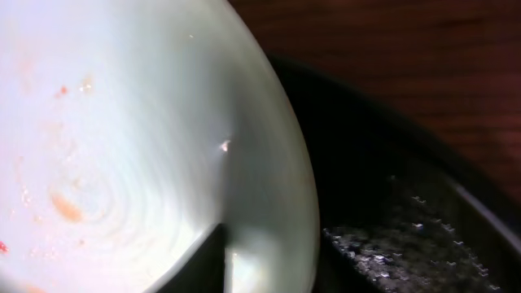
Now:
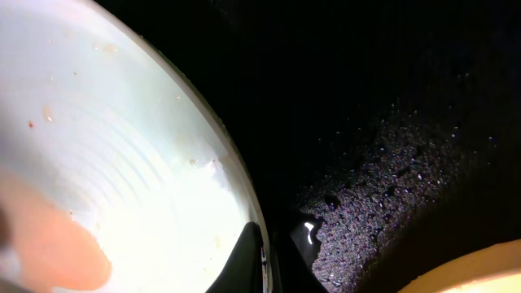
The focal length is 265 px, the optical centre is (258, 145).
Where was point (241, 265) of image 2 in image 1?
on the gripper
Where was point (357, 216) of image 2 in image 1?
out of view
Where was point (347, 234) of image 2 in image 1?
out of view
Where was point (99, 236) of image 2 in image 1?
out of view
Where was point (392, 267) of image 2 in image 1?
out of view
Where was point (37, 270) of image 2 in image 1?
out of view
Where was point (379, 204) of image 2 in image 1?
out of view
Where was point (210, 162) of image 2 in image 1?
out of view
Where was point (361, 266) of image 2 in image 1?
out of view
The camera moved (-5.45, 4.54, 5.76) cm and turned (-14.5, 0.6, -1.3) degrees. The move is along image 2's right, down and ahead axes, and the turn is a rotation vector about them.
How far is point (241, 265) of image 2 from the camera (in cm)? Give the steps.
Match in image 1: it moves with the camera, so can't triangulate
Depth by eye ≈ 6.4 cm
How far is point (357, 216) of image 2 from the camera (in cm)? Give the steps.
Match in image 1: out of view, so can't triangulate
Depth by eye ≈ 9.1 cm
